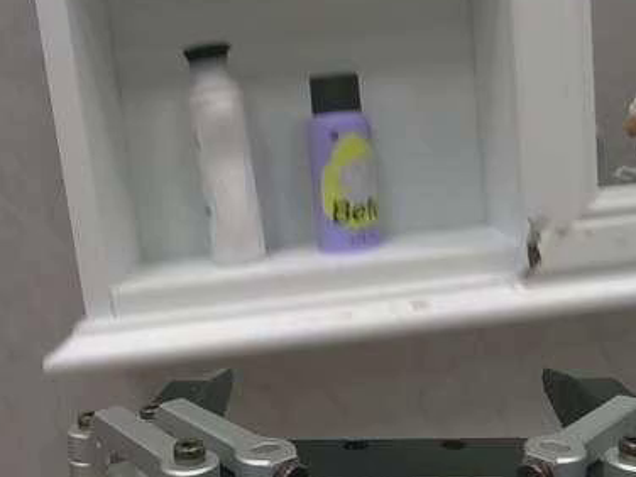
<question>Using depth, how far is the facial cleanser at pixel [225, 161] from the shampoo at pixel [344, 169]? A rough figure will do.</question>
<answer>Straight line: 8 cm.</answer>
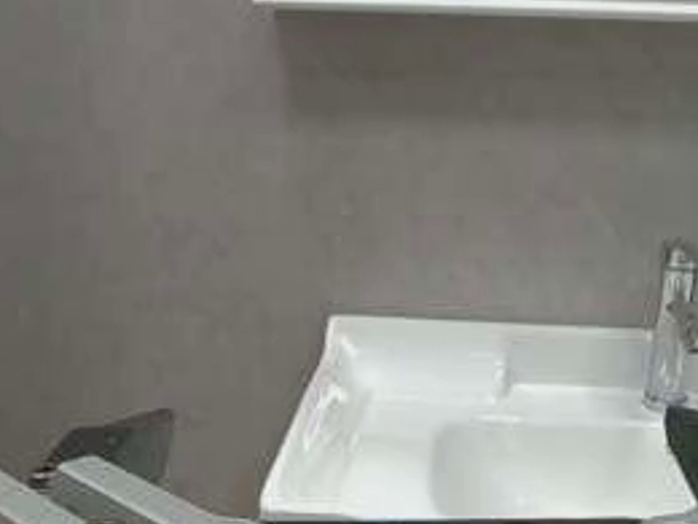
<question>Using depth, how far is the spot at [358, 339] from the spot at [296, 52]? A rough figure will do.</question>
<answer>Straight line: 26 cm.</answer>
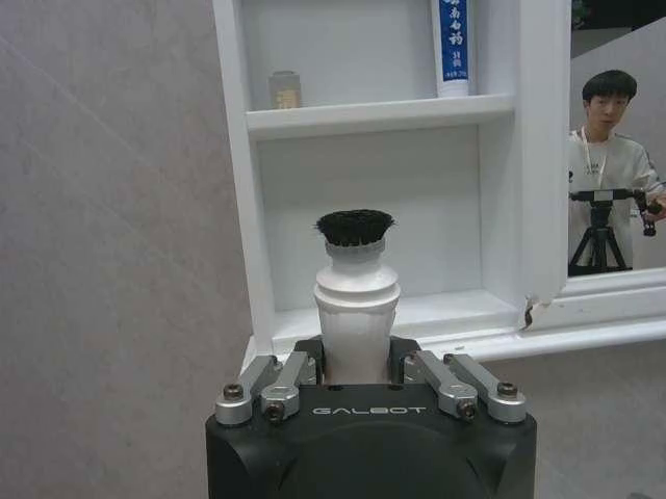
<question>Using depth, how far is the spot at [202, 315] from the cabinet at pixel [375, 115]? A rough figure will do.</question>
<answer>Straight line: 30 cm.</answer>
